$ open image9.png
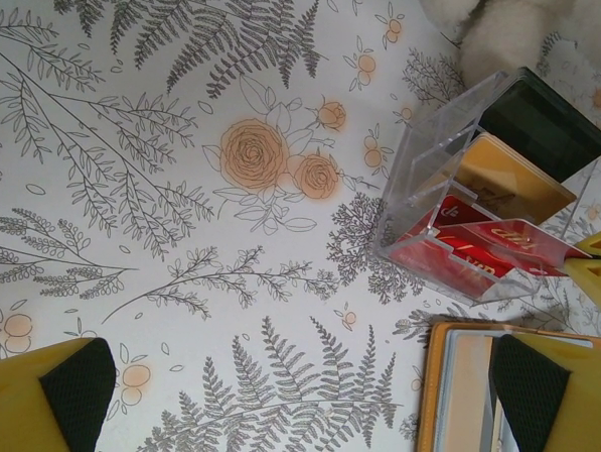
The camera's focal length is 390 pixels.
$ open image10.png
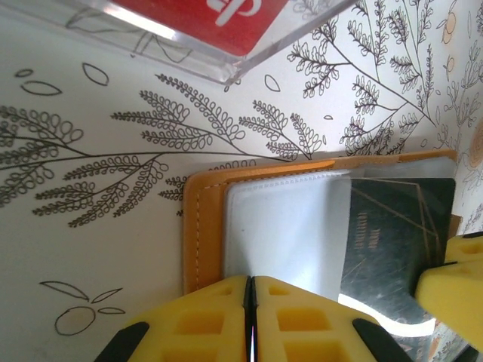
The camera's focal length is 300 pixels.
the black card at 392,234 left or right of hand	right
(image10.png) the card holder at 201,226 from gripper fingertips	2.8 cm
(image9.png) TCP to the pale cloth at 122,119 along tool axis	12.4 cm
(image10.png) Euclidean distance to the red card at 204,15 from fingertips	7.7 cm
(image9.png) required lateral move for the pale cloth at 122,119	left
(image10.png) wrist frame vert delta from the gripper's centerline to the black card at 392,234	up: 0.4 cm
